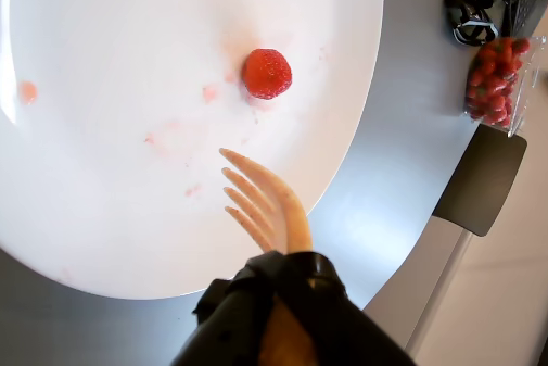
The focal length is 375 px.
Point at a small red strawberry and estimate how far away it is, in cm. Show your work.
Pixel: (268, 74)
Endpoints: (265, 49), (265, 99)
Size in the image = 99 − 49 = 50 px
Real size ≈ 2.7 cm
Distance = focal length × real size / size in the image = 375 × 2.7 / 50 = 20.3 cm
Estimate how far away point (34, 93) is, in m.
0.13
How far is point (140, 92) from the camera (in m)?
0.17
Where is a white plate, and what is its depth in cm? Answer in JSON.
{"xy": [99, 187], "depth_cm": 16.3}
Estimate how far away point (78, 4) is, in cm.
13.5
